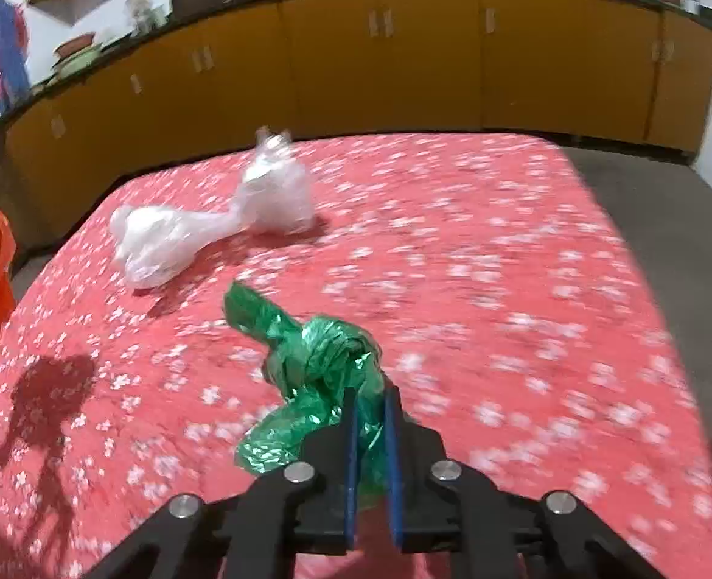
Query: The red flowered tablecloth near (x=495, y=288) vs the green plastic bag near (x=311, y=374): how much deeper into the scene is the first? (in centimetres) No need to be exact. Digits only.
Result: 7
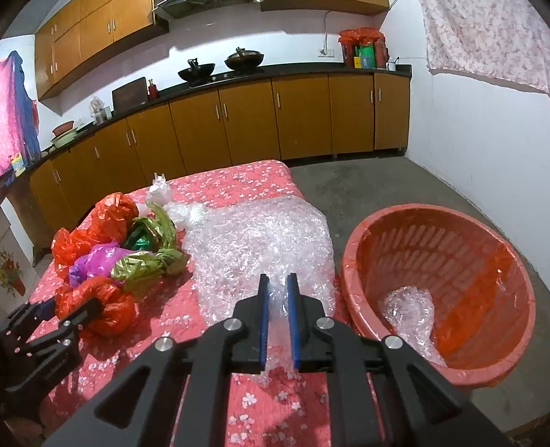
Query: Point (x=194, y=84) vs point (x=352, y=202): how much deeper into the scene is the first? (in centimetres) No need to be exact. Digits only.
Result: 23
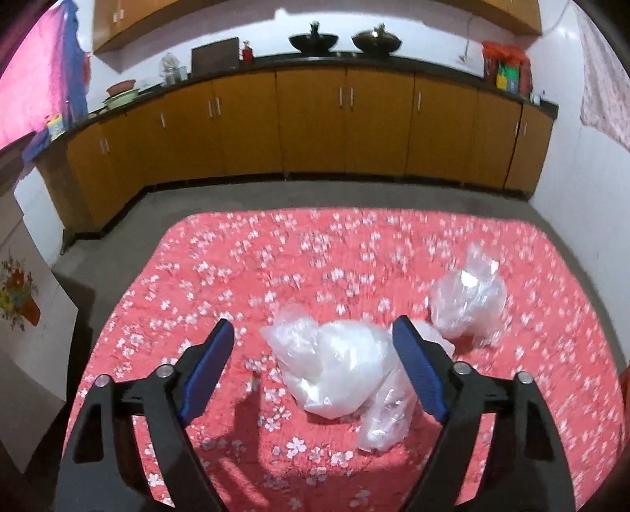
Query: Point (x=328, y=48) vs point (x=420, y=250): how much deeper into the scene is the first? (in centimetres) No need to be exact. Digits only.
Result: 86
